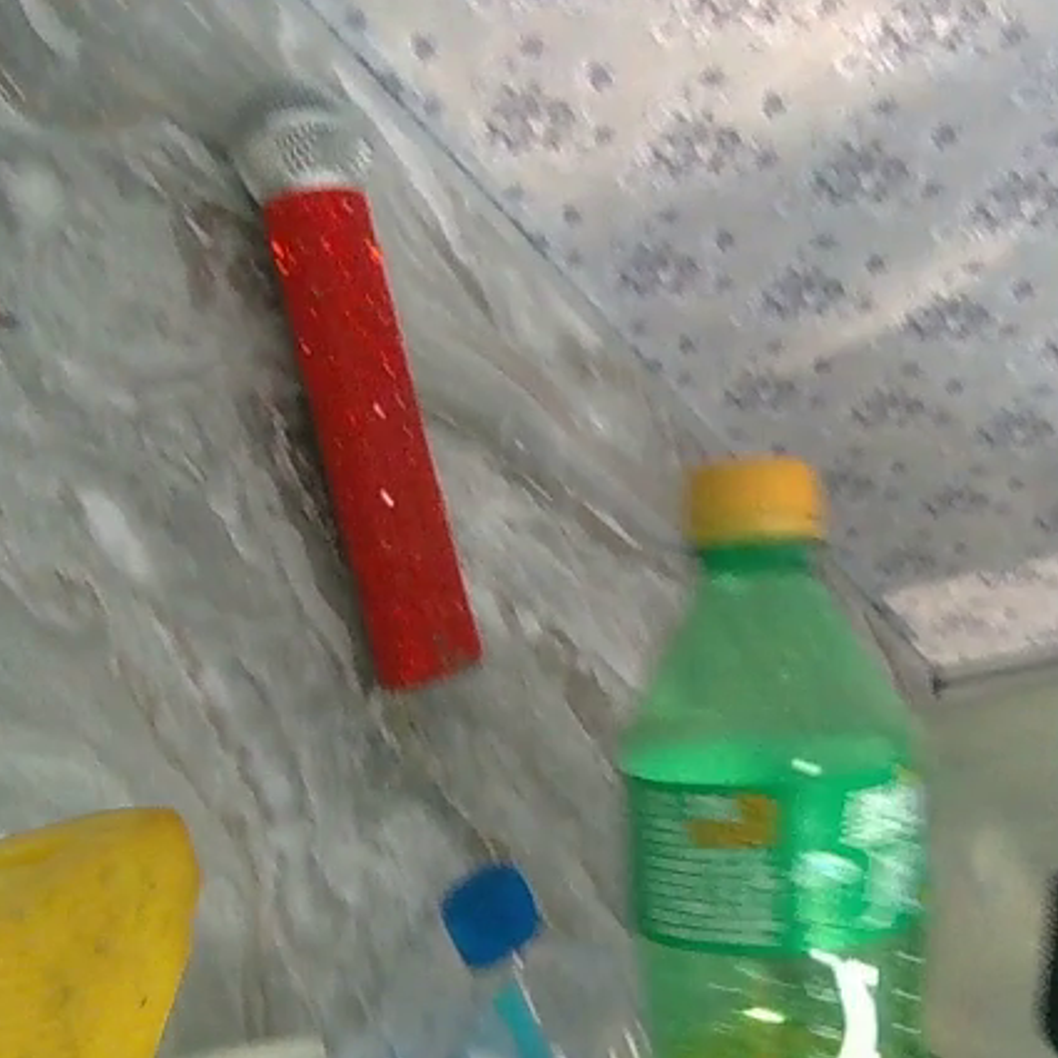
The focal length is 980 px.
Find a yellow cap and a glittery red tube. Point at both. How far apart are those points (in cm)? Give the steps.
Yellow cap: pixel (743, 501), depth ≈ 20.0 cm
Glittery red tube: pixel (389, 504), depth ≈ 35.2 cm
Gap across the image ≈ 11.5 cm
Depth gap = 35.2 − 20.0 = 15.2 cm
Distance = √(gap across the image² + depth gap²) = √(11.5² + 15.2²) = 19.1 cm
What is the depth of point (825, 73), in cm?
46.6
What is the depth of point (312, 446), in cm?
37.0
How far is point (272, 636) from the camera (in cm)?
33.4
